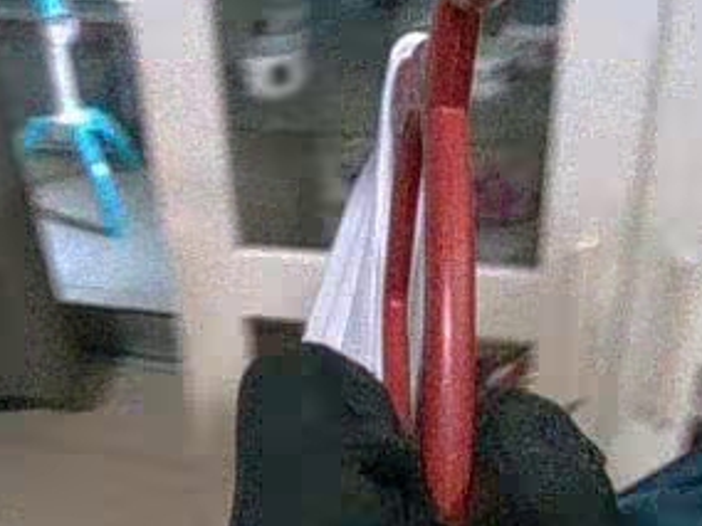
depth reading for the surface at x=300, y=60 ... 827mm
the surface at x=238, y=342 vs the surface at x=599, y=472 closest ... The surface at x=599, y=472
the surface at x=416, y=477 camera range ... 75mm
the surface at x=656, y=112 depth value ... 648mm
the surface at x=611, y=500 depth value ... 73mm
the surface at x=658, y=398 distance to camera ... 740mm
